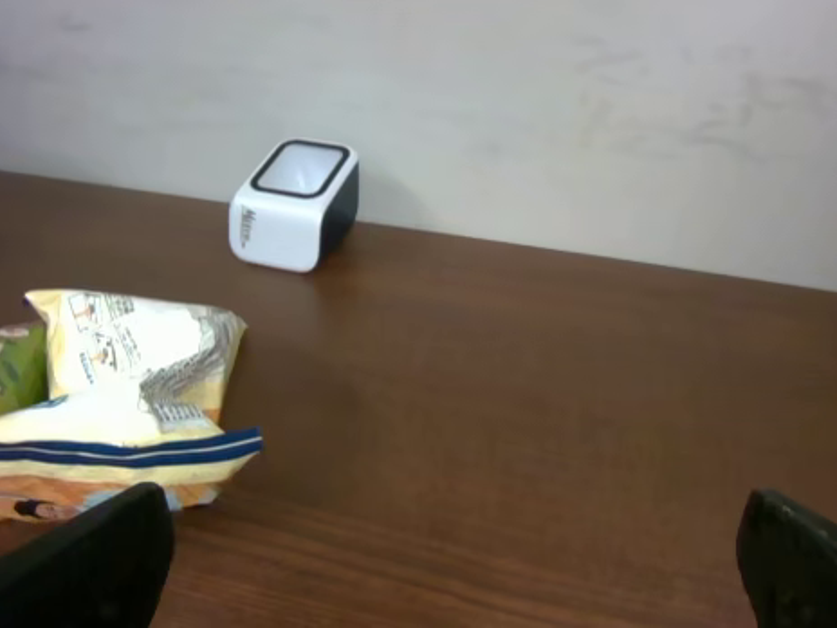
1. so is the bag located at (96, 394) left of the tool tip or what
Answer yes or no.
yes
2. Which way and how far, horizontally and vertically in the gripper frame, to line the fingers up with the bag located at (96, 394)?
left: 155 millimeters and down: 70 millimeters
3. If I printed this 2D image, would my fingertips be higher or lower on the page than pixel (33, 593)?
higher
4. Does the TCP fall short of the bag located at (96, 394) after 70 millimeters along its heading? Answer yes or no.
yes
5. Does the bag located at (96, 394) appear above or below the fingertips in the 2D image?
above
